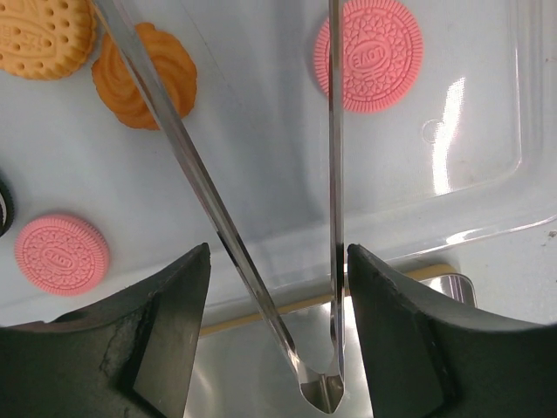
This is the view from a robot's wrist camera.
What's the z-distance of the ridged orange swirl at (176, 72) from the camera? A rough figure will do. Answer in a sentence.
The depth is 13 cm.
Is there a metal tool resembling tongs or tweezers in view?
Yes, a metal tool resembling tongs or tweezers is in view.
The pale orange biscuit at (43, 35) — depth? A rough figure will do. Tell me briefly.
13 cm from the camera.
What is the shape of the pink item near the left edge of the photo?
Round
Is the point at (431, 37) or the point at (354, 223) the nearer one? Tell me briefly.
The point at (431, 37), by the look of it.
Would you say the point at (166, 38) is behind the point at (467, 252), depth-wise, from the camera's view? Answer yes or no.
No.
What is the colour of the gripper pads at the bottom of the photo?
Black
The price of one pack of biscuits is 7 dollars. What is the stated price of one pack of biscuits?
7 dollars
